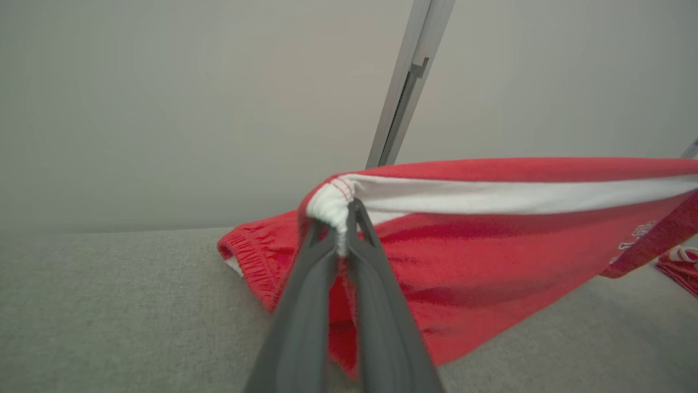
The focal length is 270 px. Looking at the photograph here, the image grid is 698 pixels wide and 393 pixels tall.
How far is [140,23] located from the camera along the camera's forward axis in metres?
0.336

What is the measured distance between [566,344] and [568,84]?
0.544 m

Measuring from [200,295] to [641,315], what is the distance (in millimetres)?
421

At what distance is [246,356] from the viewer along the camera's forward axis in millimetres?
165

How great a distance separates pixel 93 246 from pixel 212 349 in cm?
14.7

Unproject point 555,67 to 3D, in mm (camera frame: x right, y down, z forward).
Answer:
(405, -235, 508)

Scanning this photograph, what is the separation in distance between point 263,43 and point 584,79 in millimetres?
630

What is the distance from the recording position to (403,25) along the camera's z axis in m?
0.414

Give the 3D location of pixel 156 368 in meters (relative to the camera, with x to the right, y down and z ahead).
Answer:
(-0.111, 0.105, 0.149)

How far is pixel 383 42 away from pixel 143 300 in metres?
0.439

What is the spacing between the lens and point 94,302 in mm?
175

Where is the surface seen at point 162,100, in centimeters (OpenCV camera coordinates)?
(-28.3, -13.4, 40.1)

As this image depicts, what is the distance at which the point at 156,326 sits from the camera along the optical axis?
170mm

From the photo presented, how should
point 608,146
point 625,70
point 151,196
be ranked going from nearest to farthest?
point 151,196
point 625,70
point 608,146

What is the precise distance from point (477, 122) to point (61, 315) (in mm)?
632

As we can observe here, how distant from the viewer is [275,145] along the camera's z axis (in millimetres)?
481

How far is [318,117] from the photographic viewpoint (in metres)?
0.470

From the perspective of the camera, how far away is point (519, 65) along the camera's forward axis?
19.34 inches

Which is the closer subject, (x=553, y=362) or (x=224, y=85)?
(x=553, y=362)

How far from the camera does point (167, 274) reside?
20.7 centimetres

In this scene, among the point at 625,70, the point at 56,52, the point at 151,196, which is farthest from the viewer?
the point at 625,70

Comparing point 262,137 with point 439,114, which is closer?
point 262,137
